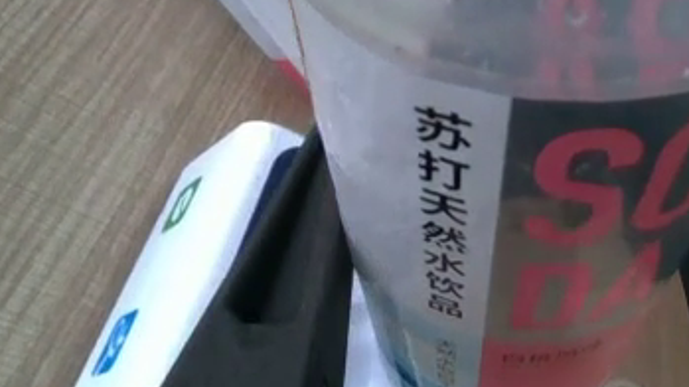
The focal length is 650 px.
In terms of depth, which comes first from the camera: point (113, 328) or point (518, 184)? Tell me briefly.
Measured from the camera, the closer of point (113, 328) and point (518, 184) is point (518, 184).
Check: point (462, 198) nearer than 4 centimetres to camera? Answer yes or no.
No.
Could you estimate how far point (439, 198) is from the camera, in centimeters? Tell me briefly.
Looking through the camera, point (439, 198) is about 7.1 centimetres away.
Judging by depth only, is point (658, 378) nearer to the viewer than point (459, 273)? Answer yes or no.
No.
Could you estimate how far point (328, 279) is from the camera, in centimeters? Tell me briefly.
Point (328, 279) appears at a camera distance of 9.1 centimetres.
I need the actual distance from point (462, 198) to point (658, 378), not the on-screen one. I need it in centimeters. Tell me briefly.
The real-world distance between point (462, 198) and point (658, 378) is approximately 33.2 centimetres.
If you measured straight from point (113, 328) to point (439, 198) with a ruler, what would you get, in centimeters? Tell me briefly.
Measured point to point, point (113, 328) and point (439, 198) are 15.2 centimetres apart.
